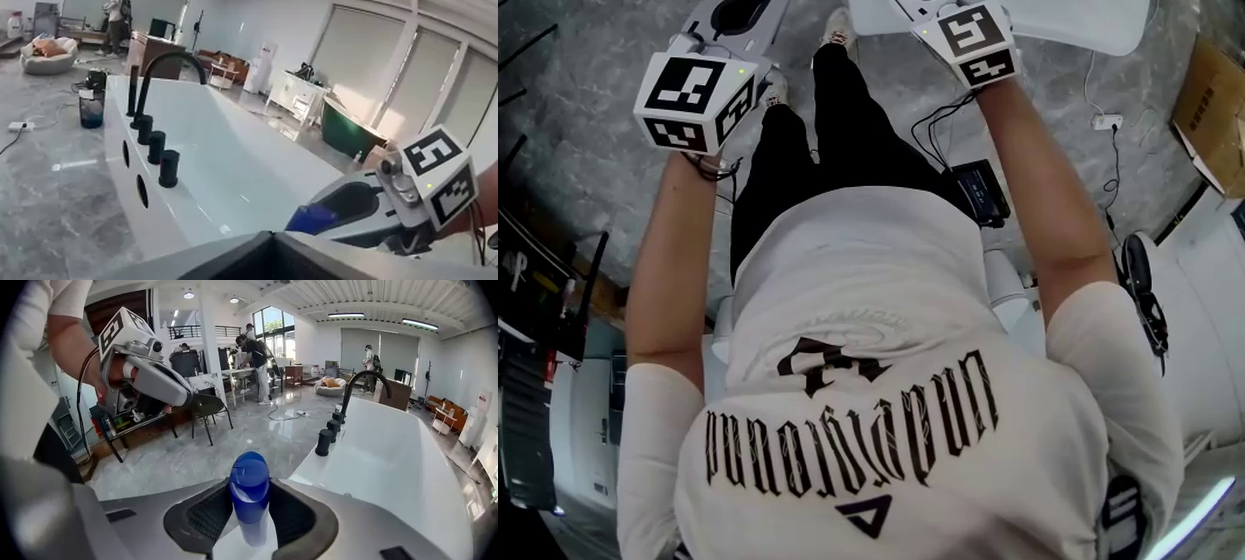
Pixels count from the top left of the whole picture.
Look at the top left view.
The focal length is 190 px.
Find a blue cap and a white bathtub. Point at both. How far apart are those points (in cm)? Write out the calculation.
Blue cap: at (313, 220), depth ~ 20.2 cm
White bathtub: at (235, 179), depth ~ 120.9 cm
Gap across the image ~ 32.8 cm
Depth gap = 120.9 - 20.2 = 100.7 cm
Straight-line distance = sqrt(gap across the image**2 + depth gap**2) = sqrt(32.8**2 + 100.7**2) = 105.9 cm
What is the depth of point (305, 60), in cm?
395.5
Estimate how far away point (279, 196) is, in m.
1.054
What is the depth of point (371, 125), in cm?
337.7
